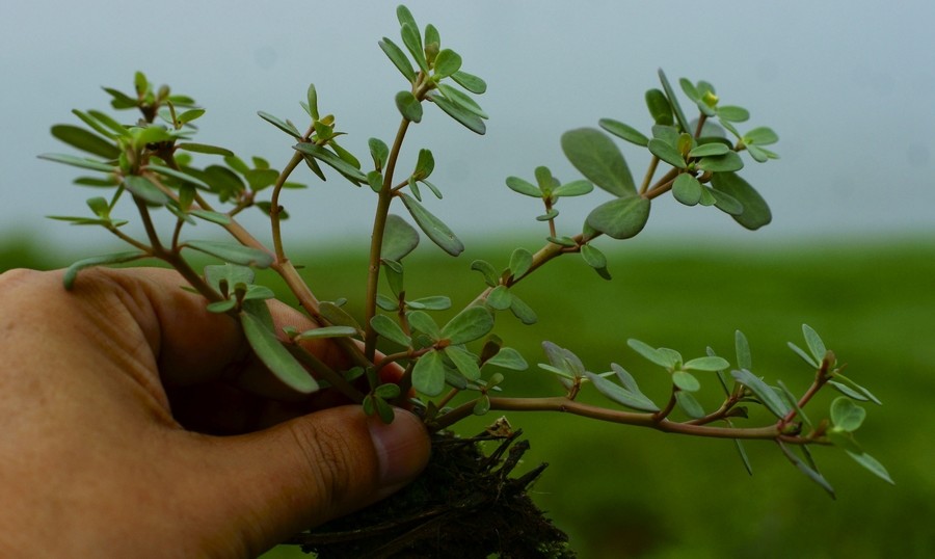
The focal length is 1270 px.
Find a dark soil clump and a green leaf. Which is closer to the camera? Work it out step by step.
Dark soil clump: pixel (451, 510), depth ≈ 33.2 cm
Green leaf: pixel (234, 253), depth ≈ 28.4 cm
Compare the depths: 28.4 < 33.2
Answer: green leaf
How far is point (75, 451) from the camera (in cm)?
28.5
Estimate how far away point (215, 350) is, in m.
0.340
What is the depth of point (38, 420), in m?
0.287
